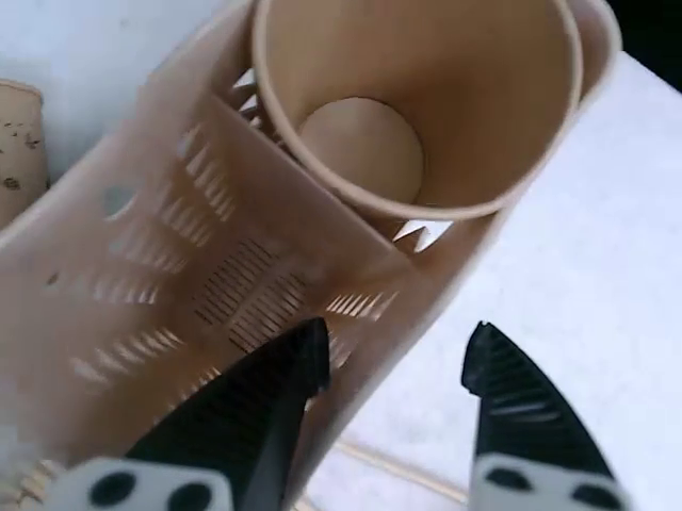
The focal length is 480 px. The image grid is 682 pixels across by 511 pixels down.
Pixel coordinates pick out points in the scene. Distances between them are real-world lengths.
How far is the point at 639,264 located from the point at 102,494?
11.37 inches

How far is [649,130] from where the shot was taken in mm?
286

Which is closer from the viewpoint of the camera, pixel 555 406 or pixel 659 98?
pixel 555 406

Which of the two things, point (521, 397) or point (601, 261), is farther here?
point (601, 261)

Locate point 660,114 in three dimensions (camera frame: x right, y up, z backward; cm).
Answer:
(18.5, 8.5, -28.8)

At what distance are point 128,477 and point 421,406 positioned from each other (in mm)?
197

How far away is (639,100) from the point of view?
287mm

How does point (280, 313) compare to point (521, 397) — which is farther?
point (280, 313)

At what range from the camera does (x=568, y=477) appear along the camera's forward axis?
7.7 centimetres

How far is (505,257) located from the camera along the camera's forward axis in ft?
0.878

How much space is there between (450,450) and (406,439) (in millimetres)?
24

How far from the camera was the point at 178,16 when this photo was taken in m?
0.261

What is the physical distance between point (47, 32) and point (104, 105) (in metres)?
0.051

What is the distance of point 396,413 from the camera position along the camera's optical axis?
9.89 inches

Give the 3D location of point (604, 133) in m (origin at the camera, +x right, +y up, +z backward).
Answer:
(0.149, 0.072, -0.283)

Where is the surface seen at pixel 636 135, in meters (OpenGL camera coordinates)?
(0.169, 0.071, -0.285)

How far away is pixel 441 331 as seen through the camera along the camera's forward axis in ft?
0.851

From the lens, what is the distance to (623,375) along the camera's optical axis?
26.8cm

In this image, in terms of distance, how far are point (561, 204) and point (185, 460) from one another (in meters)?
0.251

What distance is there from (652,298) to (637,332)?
0.86 inches

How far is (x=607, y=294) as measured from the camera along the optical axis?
0.892 ft
